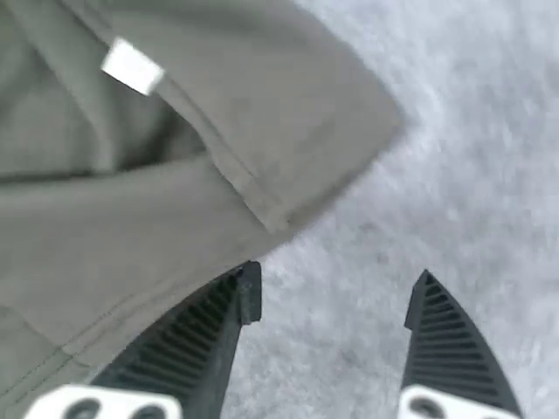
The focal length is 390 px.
> How wide does the white tag measure?
1.4 centimeters
> From the camera, how far is the white tag?
14.3 centimeters
